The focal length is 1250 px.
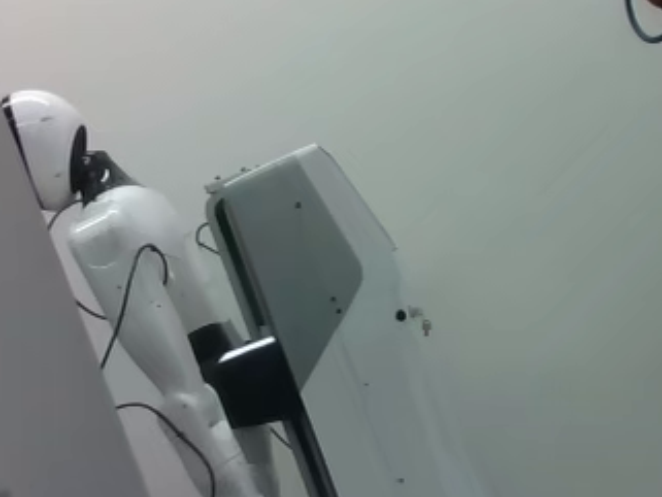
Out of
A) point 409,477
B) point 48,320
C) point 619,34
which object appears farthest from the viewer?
point 619,34

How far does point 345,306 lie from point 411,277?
1.895 ft

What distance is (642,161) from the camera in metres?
2.677

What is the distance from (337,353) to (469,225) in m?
0.650

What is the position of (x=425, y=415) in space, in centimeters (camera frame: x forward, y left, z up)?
(214.7, -16.2, -28.6)

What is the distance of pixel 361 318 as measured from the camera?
7.064ft

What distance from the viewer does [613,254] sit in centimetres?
269.0

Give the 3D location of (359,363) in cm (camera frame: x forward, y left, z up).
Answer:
(215.3, -5.0, -19.8)

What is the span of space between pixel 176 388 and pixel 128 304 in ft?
0.522

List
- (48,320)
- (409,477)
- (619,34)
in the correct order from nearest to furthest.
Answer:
(48,320)
(409,477)
(619,34)

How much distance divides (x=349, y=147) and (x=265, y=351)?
674 mm

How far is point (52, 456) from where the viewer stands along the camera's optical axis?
42.19 inches

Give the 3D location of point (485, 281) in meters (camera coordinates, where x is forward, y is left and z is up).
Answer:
(2.697, -0.334, -0.072)

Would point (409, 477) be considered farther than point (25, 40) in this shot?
No

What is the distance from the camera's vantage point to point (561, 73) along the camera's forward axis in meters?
2.670

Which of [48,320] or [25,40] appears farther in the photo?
[25,40]

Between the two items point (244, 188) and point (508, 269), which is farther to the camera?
point (508, 269)

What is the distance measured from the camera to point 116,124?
2718 mm

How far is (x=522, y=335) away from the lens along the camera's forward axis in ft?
8.861

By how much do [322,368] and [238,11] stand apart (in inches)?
35.78

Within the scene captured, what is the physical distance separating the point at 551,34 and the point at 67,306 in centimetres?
172.7

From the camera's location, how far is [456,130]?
2683 mm

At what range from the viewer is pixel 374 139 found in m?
2.690
